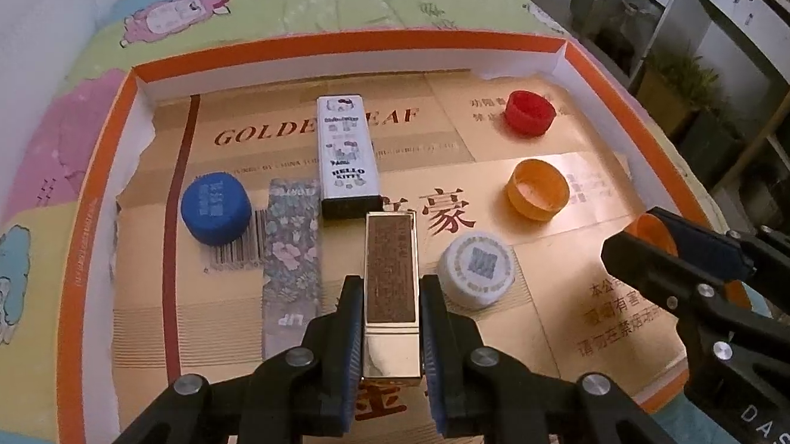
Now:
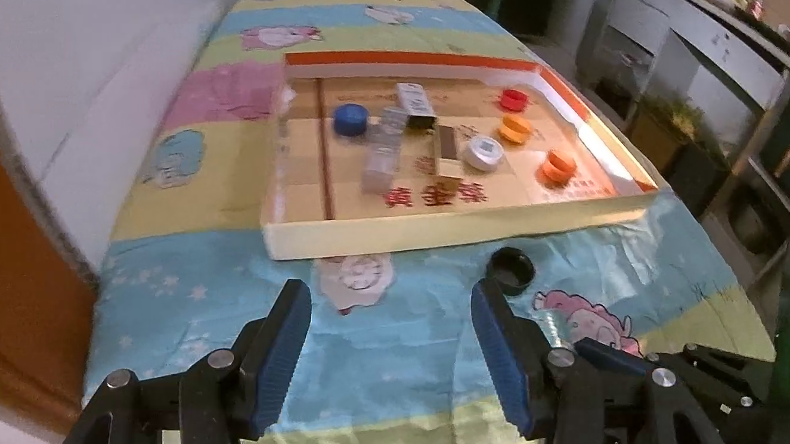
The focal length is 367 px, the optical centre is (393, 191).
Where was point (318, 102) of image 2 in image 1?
[182, 157]
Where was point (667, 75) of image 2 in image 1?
[677, 31]
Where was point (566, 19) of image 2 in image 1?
out of view
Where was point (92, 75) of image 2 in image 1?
out of view
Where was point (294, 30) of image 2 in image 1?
[197, 2]
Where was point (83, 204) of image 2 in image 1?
out of view
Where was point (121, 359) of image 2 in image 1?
out of view
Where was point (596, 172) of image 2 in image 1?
hidden
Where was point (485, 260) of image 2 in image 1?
out of view
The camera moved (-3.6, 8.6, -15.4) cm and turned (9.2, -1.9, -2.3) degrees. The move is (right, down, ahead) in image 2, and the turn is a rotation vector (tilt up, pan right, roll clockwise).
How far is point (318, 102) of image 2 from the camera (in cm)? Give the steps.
Match in image 1: (182, 157)
Lens distortion: too large to triangulate
Depth: about 33.0 cm
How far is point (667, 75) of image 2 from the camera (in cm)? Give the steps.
Match in image 1: (677, 31)
Lens distortion: too large to triangulate
Depth: about 109.7 cm
